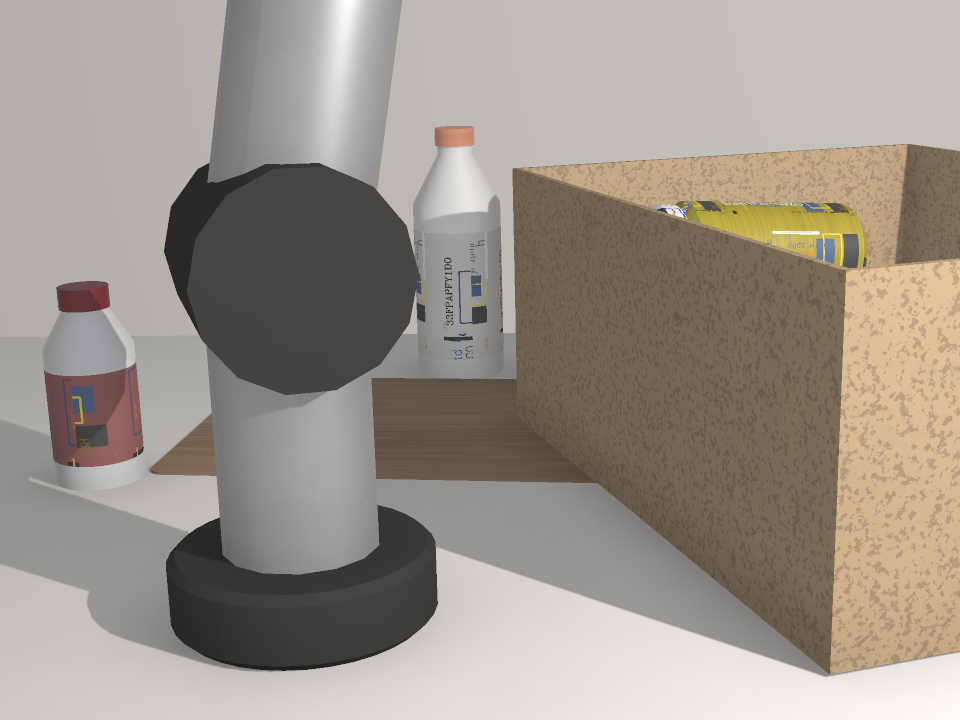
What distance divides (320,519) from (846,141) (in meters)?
2.836

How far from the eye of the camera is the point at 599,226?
2.498 feet

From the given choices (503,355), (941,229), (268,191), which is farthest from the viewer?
(503,355)

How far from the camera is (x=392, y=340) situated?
22.51 inches

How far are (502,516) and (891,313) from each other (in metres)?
0.288

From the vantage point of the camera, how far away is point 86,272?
4.108 meters

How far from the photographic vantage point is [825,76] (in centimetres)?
319.4

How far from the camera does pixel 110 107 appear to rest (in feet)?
12.915

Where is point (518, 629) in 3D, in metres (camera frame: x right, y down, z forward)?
(0.017, 0.122, 0.620)

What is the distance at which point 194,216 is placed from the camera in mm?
567

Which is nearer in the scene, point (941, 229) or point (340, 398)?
point (340, 398)

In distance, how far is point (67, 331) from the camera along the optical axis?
31.64 inches

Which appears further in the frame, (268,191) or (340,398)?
(340,398)

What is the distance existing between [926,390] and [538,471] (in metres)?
0.317

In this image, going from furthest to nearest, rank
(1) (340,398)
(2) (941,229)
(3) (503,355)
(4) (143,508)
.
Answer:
1. (3) (503,355)
2. (2) (941,229)
3. (4) (143,508)
4. (1) (340,398)

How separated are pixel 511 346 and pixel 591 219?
379 millimetres

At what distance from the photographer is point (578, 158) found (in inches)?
136.26

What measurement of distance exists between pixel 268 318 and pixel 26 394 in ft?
1.798

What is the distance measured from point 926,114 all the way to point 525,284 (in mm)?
2502

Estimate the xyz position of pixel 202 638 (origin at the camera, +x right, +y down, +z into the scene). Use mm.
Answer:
(-120, 121, 594)

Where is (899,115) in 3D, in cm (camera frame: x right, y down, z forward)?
(96.7, -56.4, 315.5)

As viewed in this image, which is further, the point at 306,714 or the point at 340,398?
the point at 340,398

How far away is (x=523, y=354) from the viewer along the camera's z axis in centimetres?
91.2
